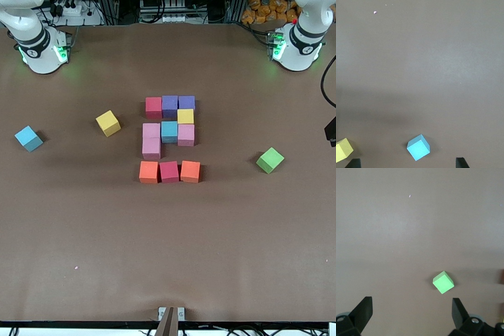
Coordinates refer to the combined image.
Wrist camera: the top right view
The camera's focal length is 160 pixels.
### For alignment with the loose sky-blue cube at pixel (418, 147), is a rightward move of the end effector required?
Yes

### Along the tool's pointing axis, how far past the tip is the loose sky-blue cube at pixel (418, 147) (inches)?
15.4

